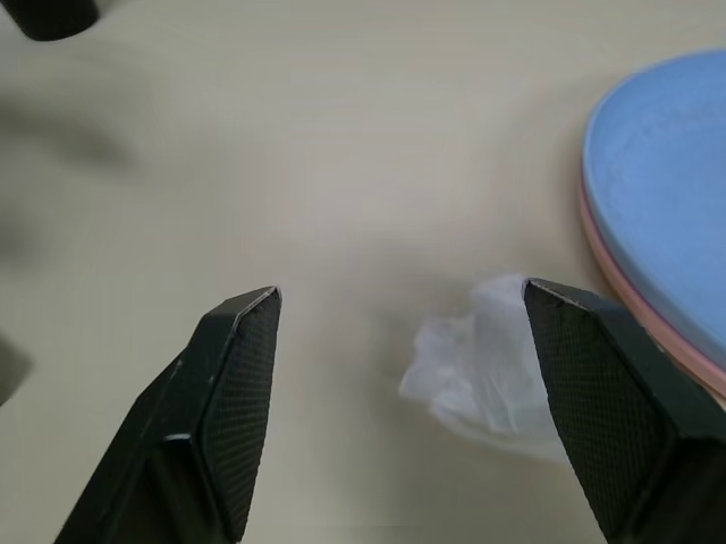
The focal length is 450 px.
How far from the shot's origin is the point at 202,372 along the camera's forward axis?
65 millimetres

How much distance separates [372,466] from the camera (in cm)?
13.1

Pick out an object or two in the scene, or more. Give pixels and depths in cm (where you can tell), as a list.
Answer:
- pink plate (635, 306)
- crumpled tissue (482, 368): 15.3 cm

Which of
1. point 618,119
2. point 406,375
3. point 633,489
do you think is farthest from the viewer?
point 618,119

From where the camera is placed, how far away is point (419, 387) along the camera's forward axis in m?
0.151

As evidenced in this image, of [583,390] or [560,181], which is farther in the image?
[560,181]

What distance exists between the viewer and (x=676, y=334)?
14.8 centimetres

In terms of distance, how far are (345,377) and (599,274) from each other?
10.7cm

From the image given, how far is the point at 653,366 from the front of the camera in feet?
0.208

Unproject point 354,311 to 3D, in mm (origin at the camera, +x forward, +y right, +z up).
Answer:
(173, -2, -16)

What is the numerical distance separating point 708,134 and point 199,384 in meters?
0.251

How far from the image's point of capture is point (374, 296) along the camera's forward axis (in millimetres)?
177

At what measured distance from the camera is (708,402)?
58 mm

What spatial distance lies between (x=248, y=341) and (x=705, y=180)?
21.4 centimetres

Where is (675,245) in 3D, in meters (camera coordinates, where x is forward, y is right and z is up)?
(0.175, 0.124, 0.009)

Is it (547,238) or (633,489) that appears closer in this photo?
(633,489)

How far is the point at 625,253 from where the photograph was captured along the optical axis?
0.526 ft

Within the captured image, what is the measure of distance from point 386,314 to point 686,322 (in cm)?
9.9
